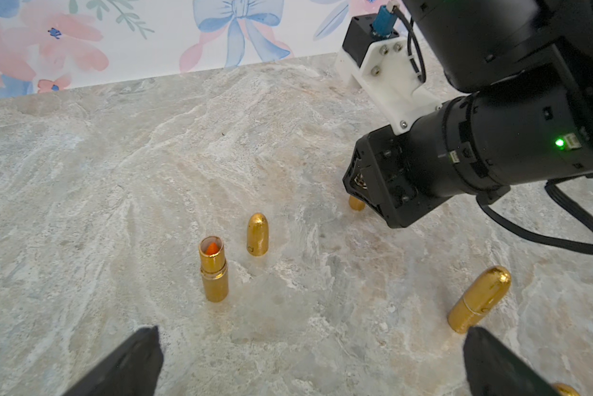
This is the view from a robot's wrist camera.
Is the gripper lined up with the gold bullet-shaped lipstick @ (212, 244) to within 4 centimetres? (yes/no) no
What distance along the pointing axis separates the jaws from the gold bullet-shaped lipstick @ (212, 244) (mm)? The gold bullet-shaped lipstick @ (212, 244) is 113 millimetres ahead.
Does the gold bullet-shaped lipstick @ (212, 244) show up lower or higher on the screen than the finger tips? In the photo, the gold bullet-shaped lipstick @ (212, 244) appears higher than the finger tips.
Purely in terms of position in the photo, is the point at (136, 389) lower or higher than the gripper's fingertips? In the photo, the point at (136, 389) appears lower than the gripper's fingertips.
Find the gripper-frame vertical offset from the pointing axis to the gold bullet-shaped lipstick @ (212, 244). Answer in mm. The gripper's vertical error to the gold bullet-shaped lipstick @ (212, 244), expressed in its own frame, is 66 millimetres down.
